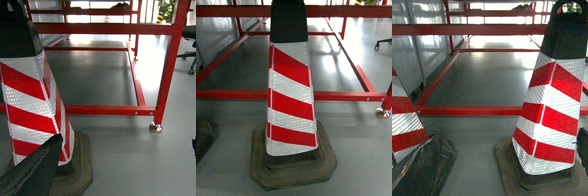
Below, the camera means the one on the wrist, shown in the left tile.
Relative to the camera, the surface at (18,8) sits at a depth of 43.5 centimeters.
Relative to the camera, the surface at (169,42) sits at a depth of 65.8 centimeters.
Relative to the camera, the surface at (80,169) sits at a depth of 68.3 centimeters.
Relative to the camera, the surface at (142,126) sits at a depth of 92.5 centimeters.
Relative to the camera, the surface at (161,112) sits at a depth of 82.9 centimeters.
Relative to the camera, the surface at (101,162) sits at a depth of 73.9 centimeters.
